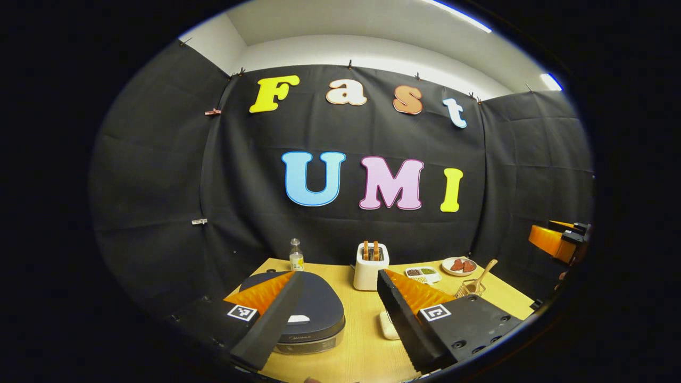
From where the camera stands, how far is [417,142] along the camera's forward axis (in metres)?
0.84

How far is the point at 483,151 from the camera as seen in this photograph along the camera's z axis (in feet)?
2.83

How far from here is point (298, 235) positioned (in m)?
0.85

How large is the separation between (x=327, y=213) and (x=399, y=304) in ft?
2.56

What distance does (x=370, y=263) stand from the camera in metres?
0.56

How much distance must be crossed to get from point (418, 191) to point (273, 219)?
0.80 m

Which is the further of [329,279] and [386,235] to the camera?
[386,235]

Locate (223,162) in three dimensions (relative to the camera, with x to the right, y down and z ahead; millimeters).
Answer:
(-689, -212, 811)

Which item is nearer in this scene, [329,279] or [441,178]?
[329,279]

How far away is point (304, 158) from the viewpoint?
849 millimetres

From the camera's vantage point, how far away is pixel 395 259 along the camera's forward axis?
860mm

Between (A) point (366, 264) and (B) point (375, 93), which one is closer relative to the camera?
(A) point (366, 264)

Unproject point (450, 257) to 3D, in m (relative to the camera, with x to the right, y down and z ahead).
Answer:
(0.710, 0.462, 0.862)

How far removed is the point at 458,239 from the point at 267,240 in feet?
3.81

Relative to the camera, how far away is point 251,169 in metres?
0.83

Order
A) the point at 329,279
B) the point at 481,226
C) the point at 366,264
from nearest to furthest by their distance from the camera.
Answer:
1. the point at 366,264
2. the point at 329,279
3. the point at 481,226

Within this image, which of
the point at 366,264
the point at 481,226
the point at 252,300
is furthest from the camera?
the point at 481,226

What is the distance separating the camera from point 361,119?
840mm

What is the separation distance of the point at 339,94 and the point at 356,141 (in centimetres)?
35.8

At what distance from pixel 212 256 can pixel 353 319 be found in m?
0.88

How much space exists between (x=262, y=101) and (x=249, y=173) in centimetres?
52.3

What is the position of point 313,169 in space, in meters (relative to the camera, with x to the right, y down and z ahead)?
(-0.140, -0.144, 0.851)

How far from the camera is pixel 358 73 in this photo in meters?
0.82
